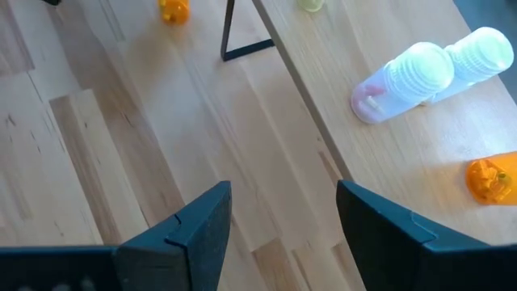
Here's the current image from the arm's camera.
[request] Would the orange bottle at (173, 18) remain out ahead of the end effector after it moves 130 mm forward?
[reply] Yep
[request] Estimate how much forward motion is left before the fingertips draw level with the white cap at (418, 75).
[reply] The white cap at (418, 75): 59 mm.
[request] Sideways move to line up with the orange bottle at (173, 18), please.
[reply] Roughly 129 mm to the left.
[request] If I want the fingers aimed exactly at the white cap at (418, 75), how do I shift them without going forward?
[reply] 79 mm to the right and 41 mm up, then it's aligned.
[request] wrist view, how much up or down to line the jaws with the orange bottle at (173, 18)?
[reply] Around 91 mm up, I think.
